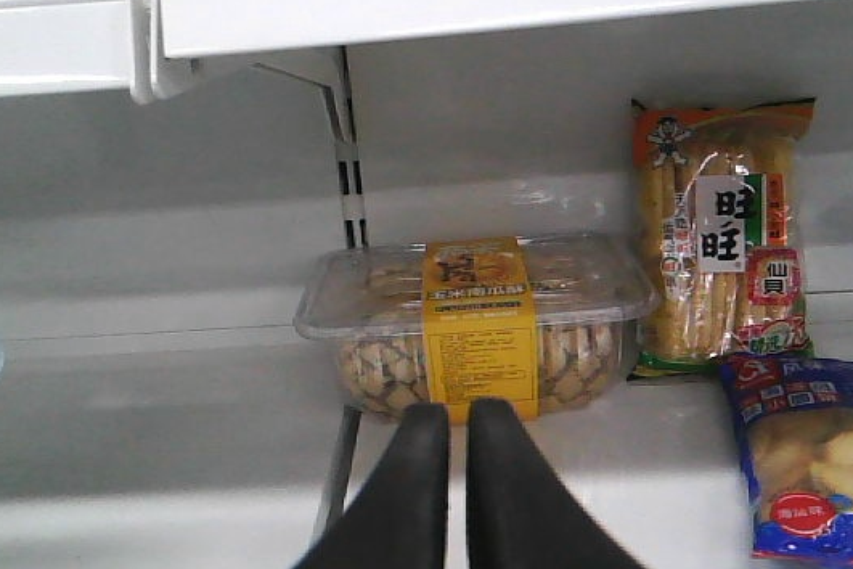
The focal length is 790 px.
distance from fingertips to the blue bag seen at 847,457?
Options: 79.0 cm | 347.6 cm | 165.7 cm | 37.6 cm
37.6 cm

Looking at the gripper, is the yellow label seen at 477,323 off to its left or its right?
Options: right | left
right

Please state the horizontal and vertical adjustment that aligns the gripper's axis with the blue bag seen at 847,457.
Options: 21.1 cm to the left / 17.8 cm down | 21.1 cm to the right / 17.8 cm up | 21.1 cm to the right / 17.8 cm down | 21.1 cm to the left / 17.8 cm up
21.1 cm to the right / 17.8 cm down

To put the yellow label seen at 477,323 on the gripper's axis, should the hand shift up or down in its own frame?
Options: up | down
down

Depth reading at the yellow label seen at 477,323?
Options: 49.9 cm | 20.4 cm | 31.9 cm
49.9 cm

